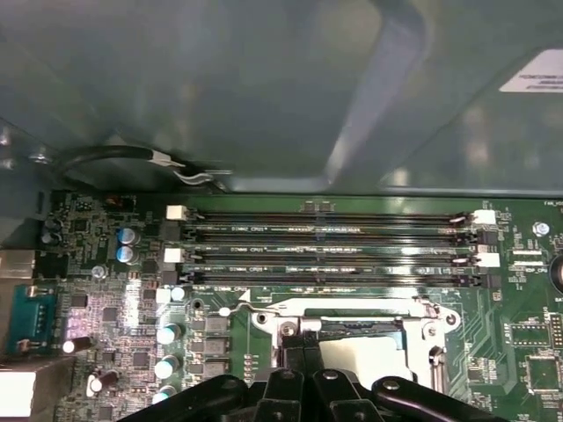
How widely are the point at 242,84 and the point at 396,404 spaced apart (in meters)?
0.097

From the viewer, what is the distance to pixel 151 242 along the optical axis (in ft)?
0.582

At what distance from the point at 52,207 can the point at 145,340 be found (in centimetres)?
8.4

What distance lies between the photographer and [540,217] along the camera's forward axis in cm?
18.5

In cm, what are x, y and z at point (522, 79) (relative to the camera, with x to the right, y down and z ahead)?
(5.6, -3.1, 8.0)

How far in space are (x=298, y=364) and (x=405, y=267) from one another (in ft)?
0.259

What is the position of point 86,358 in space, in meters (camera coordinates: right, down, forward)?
(-0.093, 0.069, 0.167)

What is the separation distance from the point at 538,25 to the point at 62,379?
0.208m

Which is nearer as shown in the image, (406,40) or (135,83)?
(406,40)

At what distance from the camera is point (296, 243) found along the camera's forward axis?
0.178 m

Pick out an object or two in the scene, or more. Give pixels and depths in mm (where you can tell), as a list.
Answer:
- cpu cover (433,332): 167 mm
- thin wire lever (235,309)

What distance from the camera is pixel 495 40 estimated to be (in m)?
0.068

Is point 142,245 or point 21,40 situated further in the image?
point 142,245

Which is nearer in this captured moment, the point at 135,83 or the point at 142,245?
the point at 135,83

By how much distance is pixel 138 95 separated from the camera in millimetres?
96

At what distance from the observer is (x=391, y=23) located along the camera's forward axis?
0.066 metres

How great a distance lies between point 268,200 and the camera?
0.595 ft

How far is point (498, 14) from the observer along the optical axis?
0.062 meters
